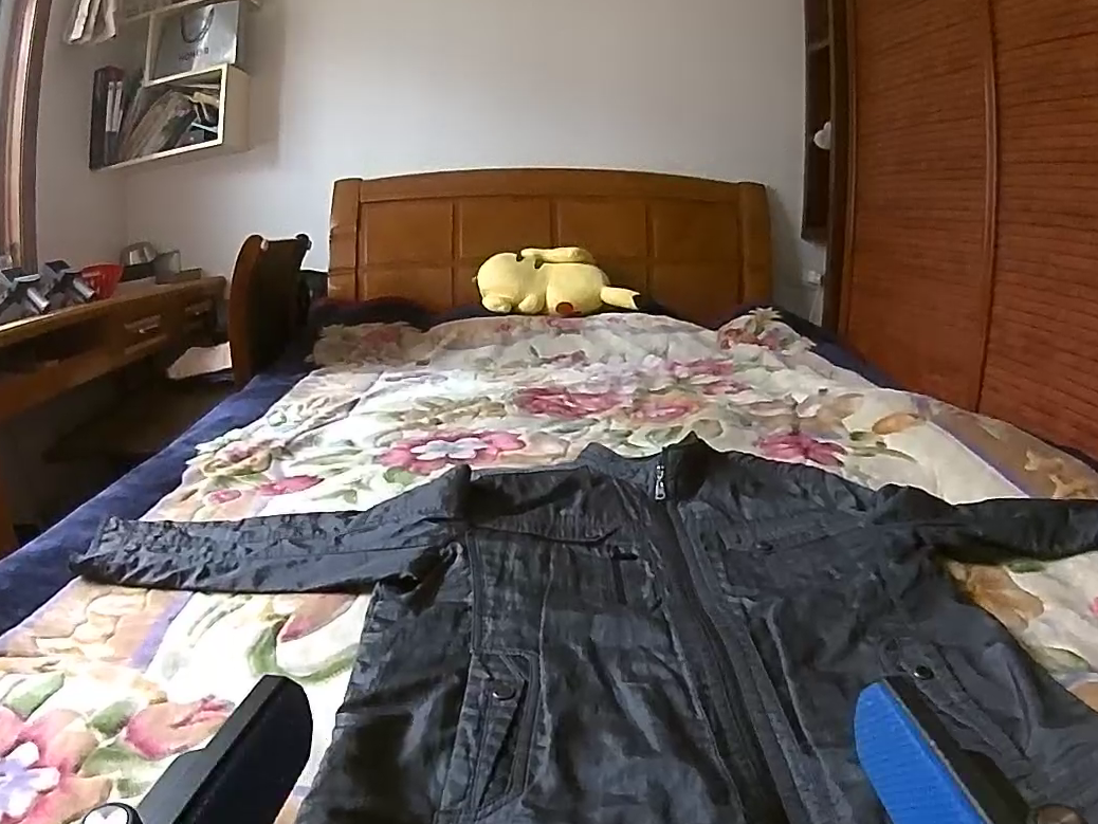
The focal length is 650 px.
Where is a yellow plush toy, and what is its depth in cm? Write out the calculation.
Pixel: (535, 280)
Edge pixels: (477, 286), (606, 279)
Size in the image = √((606 − 477)² + (286 − 279)²) = 129 px
Actual size ≈ 35.6 cm
Distance from the camera = focal length × actual size / size in the image = 650 × 35.6 / 129 = 179.4 cm
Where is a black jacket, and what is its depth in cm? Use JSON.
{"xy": [588, 758], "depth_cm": 31.9}
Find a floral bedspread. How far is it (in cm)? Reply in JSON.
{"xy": [83, 700], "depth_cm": 35.2}
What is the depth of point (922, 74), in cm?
111.9
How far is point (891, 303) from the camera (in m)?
1.457
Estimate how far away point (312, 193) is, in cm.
180.2
